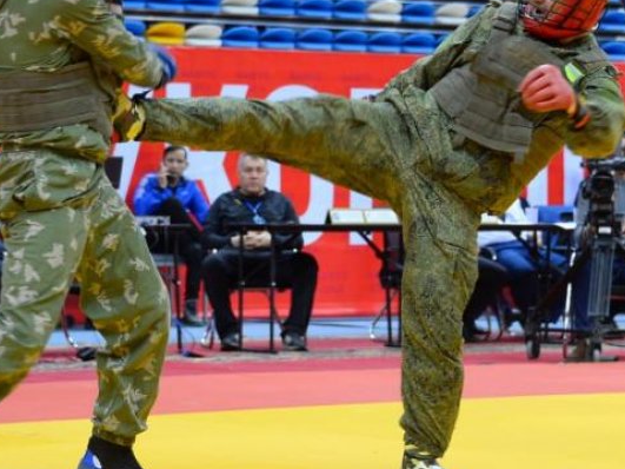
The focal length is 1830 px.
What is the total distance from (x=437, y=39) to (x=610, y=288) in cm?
768

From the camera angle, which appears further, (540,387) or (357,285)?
(357,285)

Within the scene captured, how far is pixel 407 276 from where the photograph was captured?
6586mm

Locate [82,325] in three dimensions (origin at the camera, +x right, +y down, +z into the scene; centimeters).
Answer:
(-189, 75, 1509)

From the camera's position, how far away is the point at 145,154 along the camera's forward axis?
15495 mm

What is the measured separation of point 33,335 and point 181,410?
368cm

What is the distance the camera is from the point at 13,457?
24.9ft

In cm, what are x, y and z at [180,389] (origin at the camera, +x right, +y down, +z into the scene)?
(-78, 91, 1081)

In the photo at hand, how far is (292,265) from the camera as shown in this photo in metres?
13.9

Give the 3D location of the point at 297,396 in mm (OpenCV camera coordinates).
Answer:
(-88, 922, 10462)

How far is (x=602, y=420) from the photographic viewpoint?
9344mm

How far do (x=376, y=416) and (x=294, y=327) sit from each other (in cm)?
427

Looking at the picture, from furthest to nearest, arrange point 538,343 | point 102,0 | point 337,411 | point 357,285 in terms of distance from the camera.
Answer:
point 357,285 > point 538,343 > point 337,411 > point 102,0

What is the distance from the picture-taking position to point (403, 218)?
6695 millimetres

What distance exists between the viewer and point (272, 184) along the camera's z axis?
1610cm

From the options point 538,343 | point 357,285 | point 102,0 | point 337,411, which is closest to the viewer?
point 102,0

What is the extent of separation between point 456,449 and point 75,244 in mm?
2524

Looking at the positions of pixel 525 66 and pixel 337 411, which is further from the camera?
pixel 337 411

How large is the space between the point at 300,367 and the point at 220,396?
213 cm

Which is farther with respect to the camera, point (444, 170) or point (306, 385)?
point (306, 385)

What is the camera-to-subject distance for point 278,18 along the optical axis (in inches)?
777

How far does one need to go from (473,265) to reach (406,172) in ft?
1.36

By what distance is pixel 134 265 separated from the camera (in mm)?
6356
